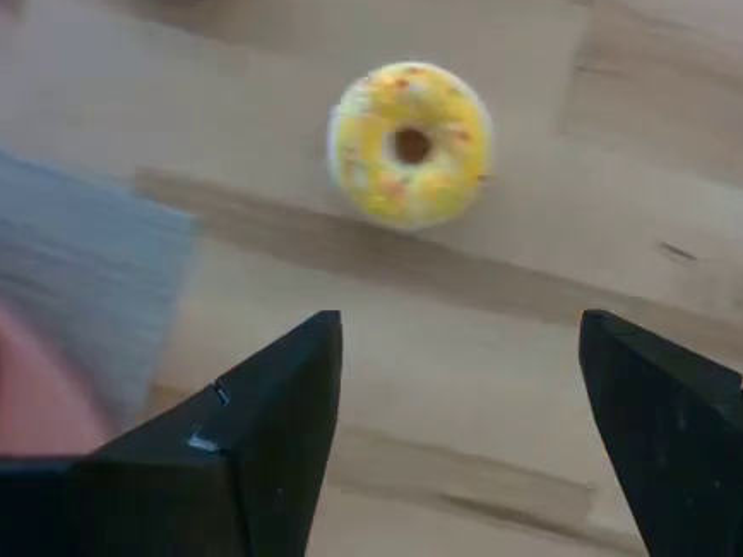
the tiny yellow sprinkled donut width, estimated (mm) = 49
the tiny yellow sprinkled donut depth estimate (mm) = 171
